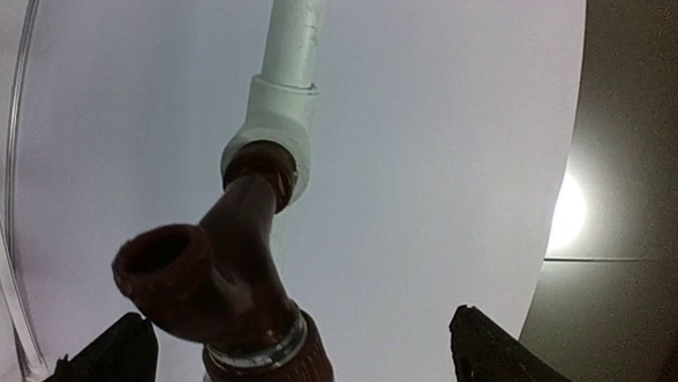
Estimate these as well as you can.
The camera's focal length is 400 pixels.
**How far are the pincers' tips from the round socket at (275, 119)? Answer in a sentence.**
The distance from the fingertips to the round socket at (275, 119) is 0.099 metres.

